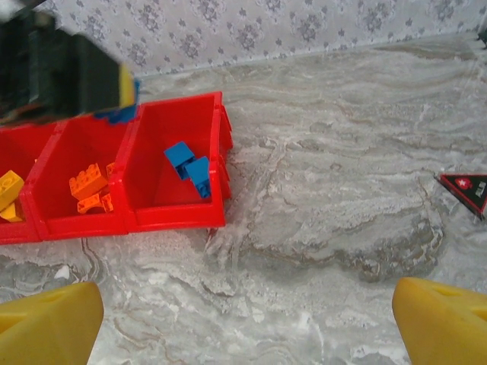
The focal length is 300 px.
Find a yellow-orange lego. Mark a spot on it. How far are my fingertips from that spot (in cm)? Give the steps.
Where the fingertips would meet: pixel (247, 295), depth ~ 9.3 cm
Yellow-orange lego: pixel (92, 180), depth ~ 40.6 cm
Forward = object depth - fingertip depth = 40.6 - 9.3 = 31.3 cm
Right of the fingertips ~ -21.0 cm
Down from the fingertips ~ -3.8 cm
Straight-line distance = sqrt(forward**2 + right**2 + down**2) = sqrt(31.3**2 + (-21.0)**2 + (-3.8)**2) = 37.9 cm
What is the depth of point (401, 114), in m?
0.421
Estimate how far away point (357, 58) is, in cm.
51.7
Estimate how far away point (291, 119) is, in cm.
45.9
